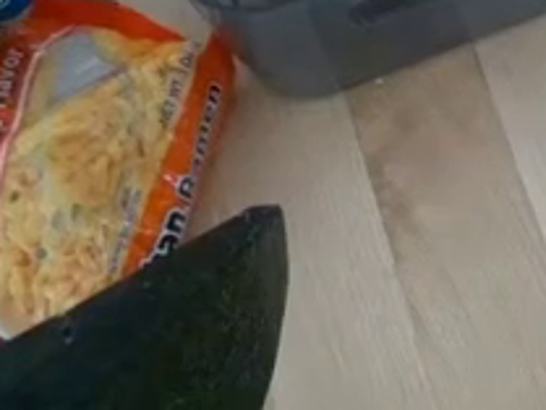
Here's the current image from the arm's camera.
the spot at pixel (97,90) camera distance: 264 mm.
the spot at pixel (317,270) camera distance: 276 mm.
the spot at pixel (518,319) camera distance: 261 mm.
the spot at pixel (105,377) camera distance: 71 mm.
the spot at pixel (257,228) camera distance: 100 mm.
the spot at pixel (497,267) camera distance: 266 mm.
